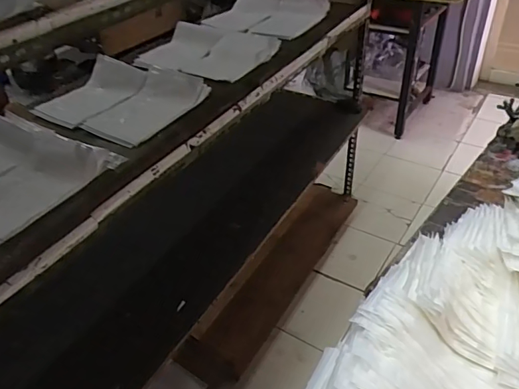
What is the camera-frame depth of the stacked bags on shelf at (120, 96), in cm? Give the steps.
Edge pixels: (31, 112), (210, 88)
Actual size across the view ≈ 43.9 cm
Size in the image = √((210 - 31)² + (112 - 88)²) = 181 px
Focal length ≈ 470 px
Depth = focal length × actual size / size in the image = 470 × 43.9 / 181 = 114.0 cm
